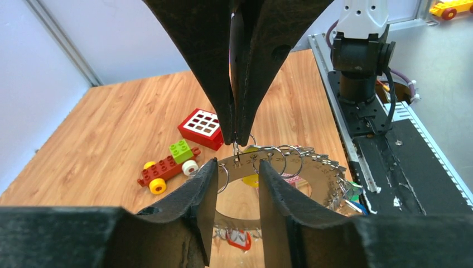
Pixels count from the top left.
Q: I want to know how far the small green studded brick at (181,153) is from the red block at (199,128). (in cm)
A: From the small green studded brick at (181,153) to the red block at (199,128) it is 7.2 cm.
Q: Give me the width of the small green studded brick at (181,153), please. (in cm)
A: The true width of the small green studded brick at (181,153) is 3.2 cm.
